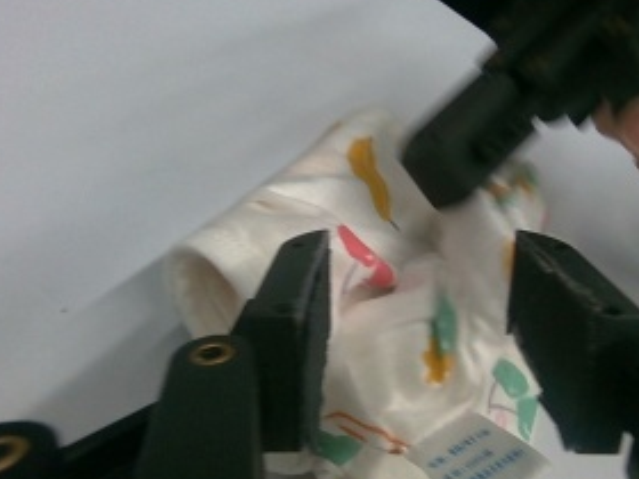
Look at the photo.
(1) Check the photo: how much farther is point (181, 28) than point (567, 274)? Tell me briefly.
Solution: Close to 16.8 cm.
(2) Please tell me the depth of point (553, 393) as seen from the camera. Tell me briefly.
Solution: Around 8.0 cm.
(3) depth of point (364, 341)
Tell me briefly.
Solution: I'd estimate 12.3 cm.
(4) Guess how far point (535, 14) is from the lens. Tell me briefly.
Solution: 15.7 cm, roughly.
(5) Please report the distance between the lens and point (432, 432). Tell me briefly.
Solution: I'd estimate 12.1 cm.
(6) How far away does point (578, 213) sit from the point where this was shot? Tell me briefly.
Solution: Approximately 27.3 cm.
